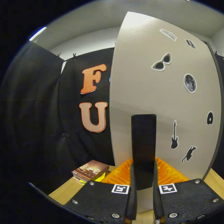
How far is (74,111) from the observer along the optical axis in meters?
1.027

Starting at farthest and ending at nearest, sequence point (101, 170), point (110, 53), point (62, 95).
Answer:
point (62, 95) > point (110, 53) > point (101, 170)

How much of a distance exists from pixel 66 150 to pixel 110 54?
4.061 feet

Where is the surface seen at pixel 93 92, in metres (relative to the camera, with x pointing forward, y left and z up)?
(0.937, 0.184, 0.201)

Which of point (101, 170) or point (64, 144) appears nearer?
point (101, 170)

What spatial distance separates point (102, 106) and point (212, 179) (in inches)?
44.40

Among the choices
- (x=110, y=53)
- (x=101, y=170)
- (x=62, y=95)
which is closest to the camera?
(x=101, y=170)

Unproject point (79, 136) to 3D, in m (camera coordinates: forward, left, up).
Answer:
(1.026, 0.361, -0.282)

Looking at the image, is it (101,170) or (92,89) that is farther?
(92,89)

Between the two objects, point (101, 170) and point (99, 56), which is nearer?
point (101, 170)

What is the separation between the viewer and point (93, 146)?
0.948 metres

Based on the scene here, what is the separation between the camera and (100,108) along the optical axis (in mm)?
890

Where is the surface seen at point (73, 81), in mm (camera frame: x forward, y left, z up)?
(1056, 467, 381)

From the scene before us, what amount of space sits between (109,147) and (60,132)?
22.49 inches

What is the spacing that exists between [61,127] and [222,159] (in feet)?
5.953

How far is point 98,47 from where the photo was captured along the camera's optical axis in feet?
3.410

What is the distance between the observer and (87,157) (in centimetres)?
100.2

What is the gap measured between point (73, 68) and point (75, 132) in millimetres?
836

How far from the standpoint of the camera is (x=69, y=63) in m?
1.127

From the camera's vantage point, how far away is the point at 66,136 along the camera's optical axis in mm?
1017

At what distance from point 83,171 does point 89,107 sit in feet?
2.034

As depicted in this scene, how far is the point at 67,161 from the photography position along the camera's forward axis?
3.035ft

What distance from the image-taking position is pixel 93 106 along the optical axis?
0.924 m
